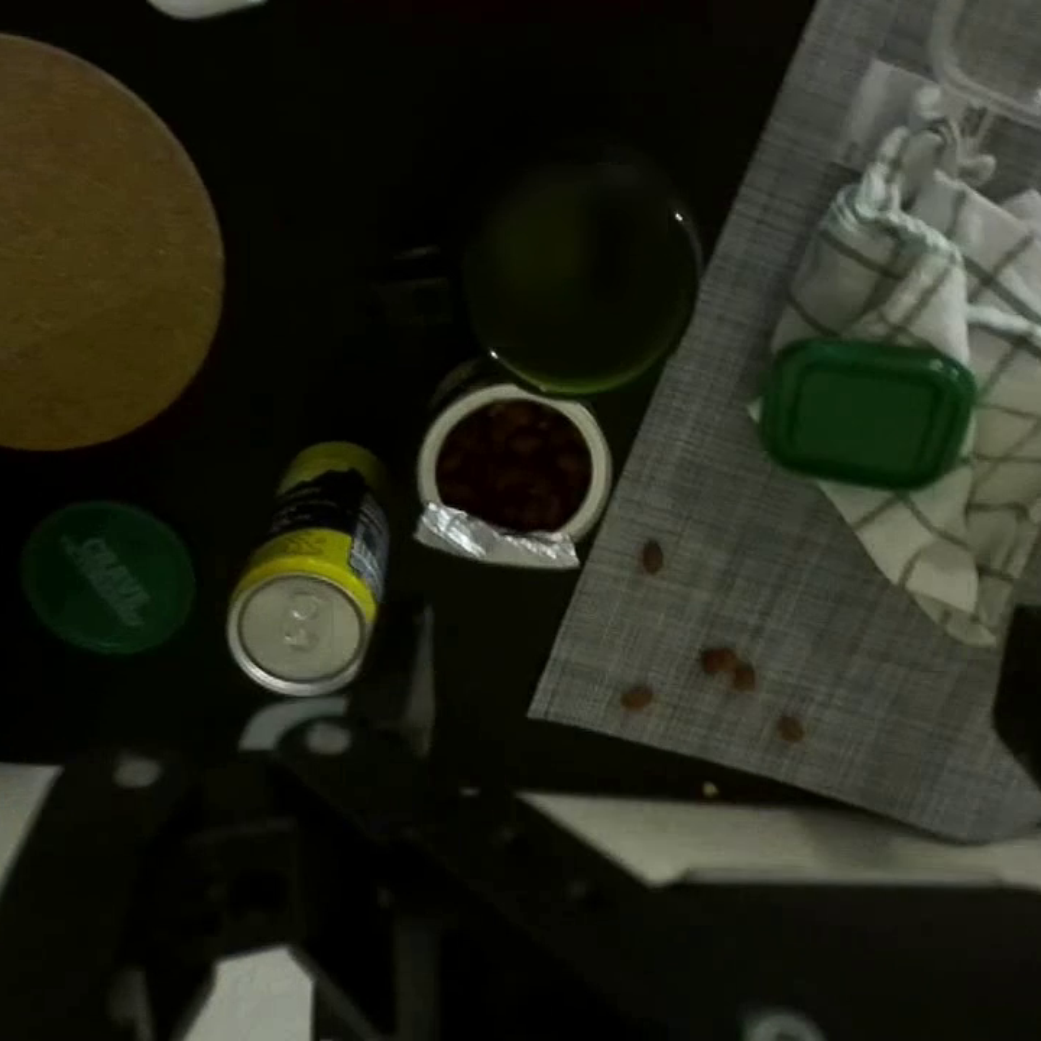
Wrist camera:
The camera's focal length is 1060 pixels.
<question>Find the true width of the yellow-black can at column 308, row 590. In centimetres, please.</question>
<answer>5.0cm.</answer>
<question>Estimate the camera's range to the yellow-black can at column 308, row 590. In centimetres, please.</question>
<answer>39.4cm.</answer>
